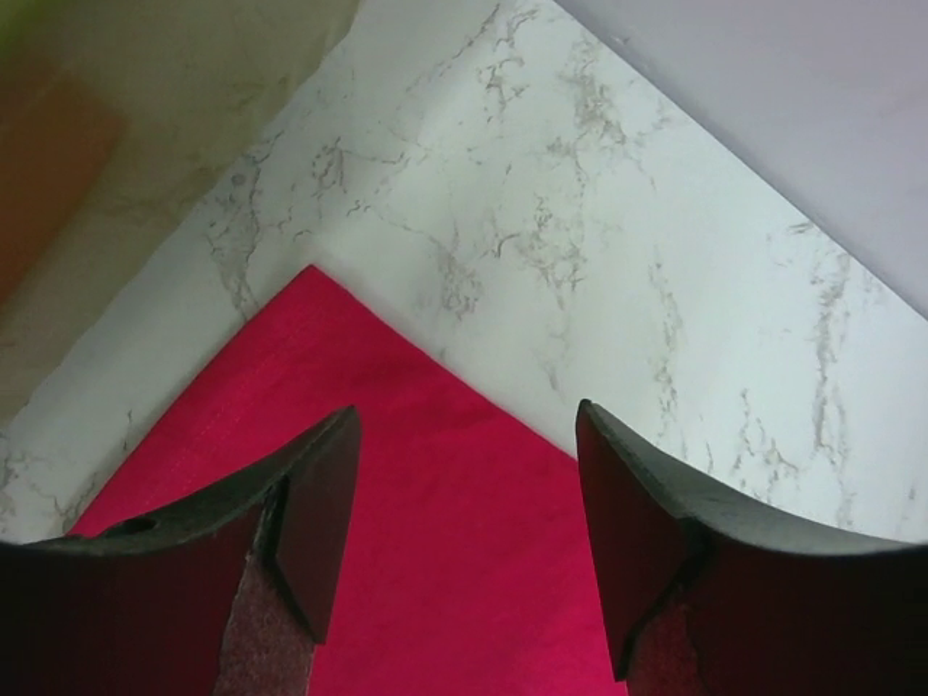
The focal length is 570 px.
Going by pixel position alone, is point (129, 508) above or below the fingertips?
Below.
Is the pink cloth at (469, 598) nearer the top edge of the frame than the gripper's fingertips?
No.
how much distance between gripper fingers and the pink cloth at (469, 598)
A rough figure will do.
105 mm.
